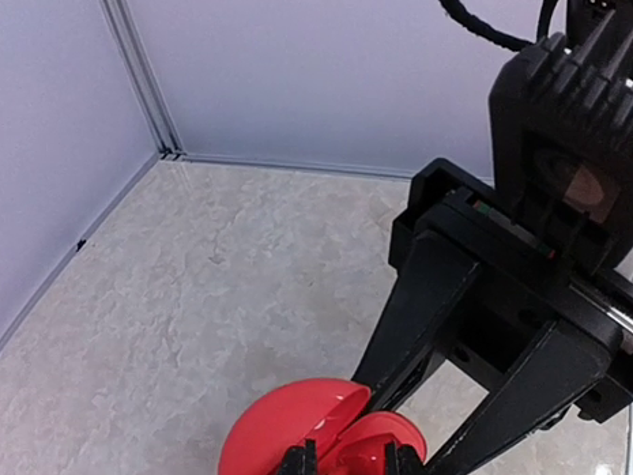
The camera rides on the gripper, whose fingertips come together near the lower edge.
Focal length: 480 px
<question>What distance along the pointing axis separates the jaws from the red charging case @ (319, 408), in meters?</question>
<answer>Around 0.009 meters forward.</answer>
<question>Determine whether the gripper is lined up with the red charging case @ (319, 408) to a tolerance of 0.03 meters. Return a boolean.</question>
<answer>True</answer>
